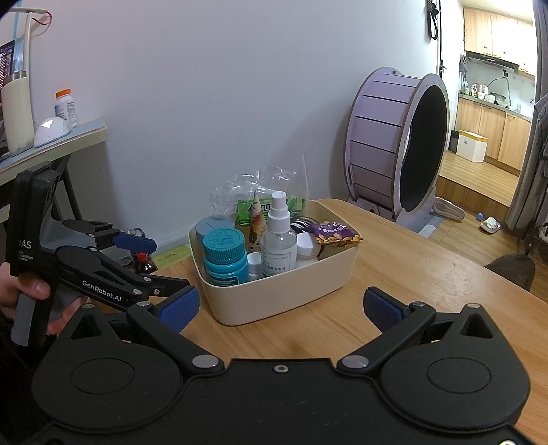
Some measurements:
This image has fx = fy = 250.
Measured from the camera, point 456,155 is 2388 millimeters away.
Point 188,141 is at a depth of 780 millimeters.
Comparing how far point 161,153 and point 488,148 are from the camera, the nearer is point 161,153.
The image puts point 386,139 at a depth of 948 millimeters.
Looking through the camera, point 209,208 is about 941 millimeters away.
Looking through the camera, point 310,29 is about 833 millimeters away.
